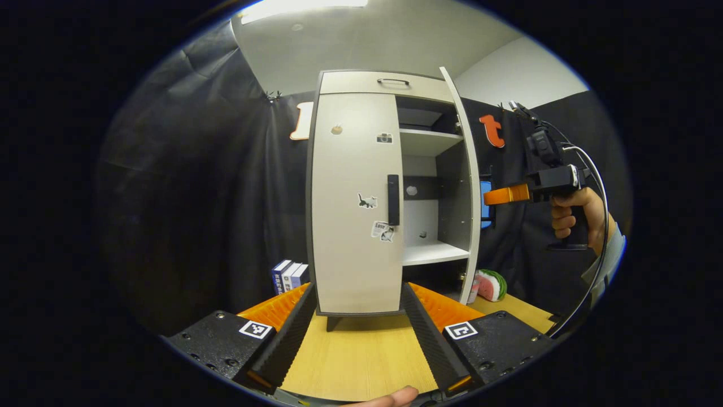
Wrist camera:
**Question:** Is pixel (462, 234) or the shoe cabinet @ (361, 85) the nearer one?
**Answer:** shoe cabinet @ (361, 85)

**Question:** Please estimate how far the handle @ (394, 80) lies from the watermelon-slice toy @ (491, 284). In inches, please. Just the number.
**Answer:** 38.9

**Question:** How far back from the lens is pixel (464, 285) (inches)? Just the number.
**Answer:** 18.7

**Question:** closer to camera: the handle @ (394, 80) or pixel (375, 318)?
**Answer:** handle @ (394, 80)

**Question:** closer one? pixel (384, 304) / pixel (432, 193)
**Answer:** pixel (384, 304)

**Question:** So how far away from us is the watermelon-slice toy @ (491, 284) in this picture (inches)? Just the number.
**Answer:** 21.7

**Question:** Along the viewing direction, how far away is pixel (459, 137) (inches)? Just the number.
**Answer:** 20.3

